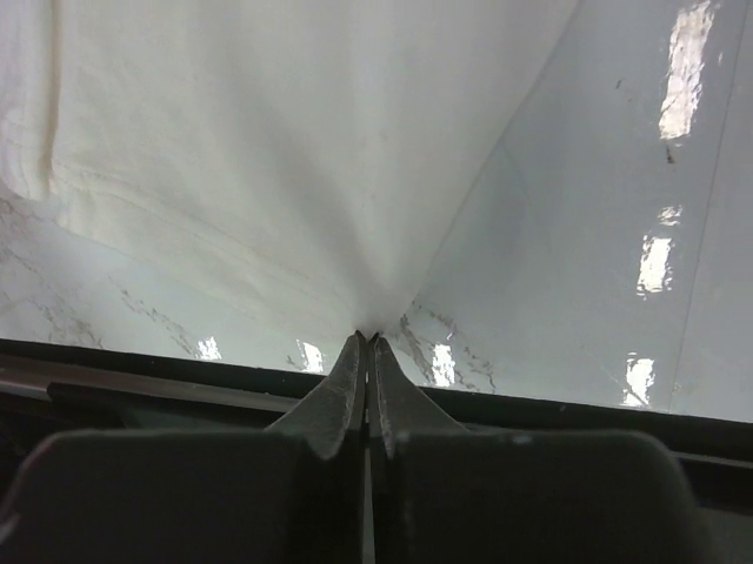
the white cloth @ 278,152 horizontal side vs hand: left
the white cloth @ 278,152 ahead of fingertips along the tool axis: 3.6 cm
